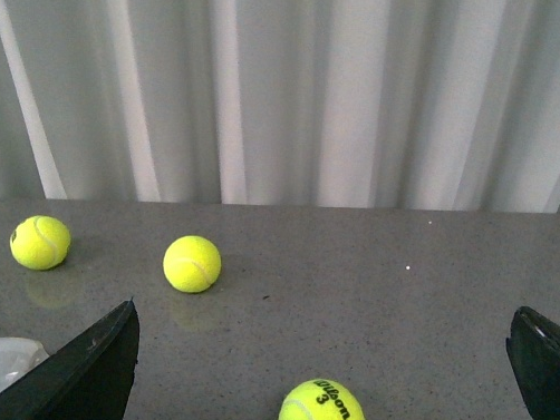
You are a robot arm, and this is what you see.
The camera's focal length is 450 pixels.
How far from the camera would you say the surface at x=540, y=360 is? Answer in a sentence.
=> From where the picture was taken, the surface at x=540, y=360 is about 0.087 m away.
How far away does the surface at x=8, y=74 sit from the point where this was shot? Answer in a sentence.
=> The estimated depth of the surface at x=8, y=74 from the camera is 0.646 m.
Report the depth value at the surface at x=513, y=147. Answer in a sentence.
=> The z-distance from the camera to the surface at x=513, y=147 is 0.719 m.
